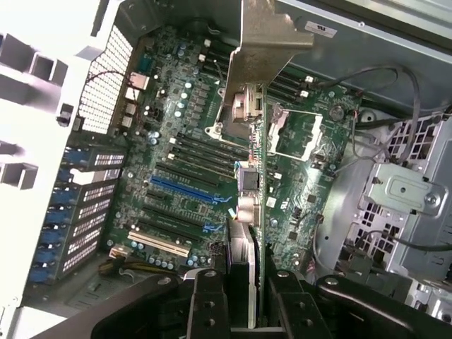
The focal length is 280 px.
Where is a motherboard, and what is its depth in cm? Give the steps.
Pixel: (174, 204)
Opposite edges: (116, 131), (327, 196)
Size in the image = √((327 − 116)² + (196 − 131)²) = 221 px
Physical size ≈ 30.3 cm
Depth = focal length × physical size ÷ size in the image = 280 × 30.3 ÷ 221 = 38.4 cm
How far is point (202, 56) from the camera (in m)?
0.359
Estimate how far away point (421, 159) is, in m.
0.327
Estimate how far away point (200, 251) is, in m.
0.392
